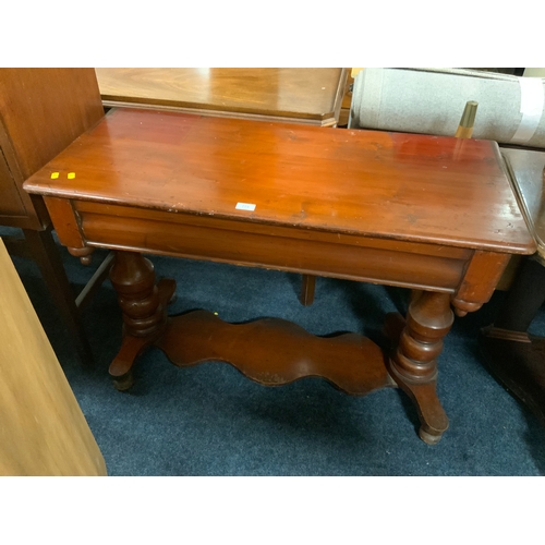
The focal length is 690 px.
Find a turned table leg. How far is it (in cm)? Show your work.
Location: (423, 359)
Edges: (423, 291), (423, 439)
Size in the image = 439 − 291 = 148 px
True size ≈ 38.1 cm
Distance from the camera = focal length × true size ÷ size in the image = 690 × 38.1 ÷ 148 = 177.6 cm
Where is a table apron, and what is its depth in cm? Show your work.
Location: (275, 249)
Edges: (59, 235), (464, 268)
Size in the image = √((464 − 59)² + (268 − 235)²) = 406 px
True size ≈ 86.5 cm
Distance from the camera = focal length × true size ÷ size in the image = 690 × 86.5 ÷ 406 = 147.0 cm
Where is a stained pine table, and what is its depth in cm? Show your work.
Location: (291, 227)
Edges: (25, 188), (531, 253)
Size in the image = √((531 − 25)² + (253 − 188)²) = 510 px
True size ≈ 111.4 cm
Distance from the camera = focal length × true size ÷ size in the image = 690 × 111.4 ÷ 510 = 150.7 cm
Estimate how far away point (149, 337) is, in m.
1.95
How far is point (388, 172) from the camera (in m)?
1.52
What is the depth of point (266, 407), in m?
1.88
